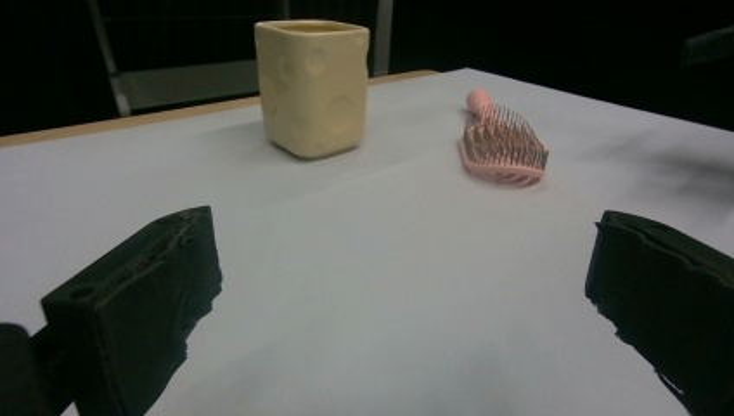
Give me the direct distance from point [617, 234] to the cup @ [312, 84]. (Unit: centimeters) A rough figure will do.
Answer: approx. 27cm
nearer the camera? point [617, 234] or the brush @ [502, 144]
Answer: point [617, 234]
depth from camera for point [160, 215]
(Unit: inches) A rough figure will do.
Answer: approx. 10in
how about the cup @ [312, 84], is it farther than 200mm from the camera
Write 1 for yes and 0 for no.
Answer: 1
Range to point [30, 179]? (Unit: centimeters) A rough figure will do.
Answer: approx. 29cm
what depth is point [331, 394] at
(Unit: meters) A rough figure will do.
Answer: approx. 0.16m
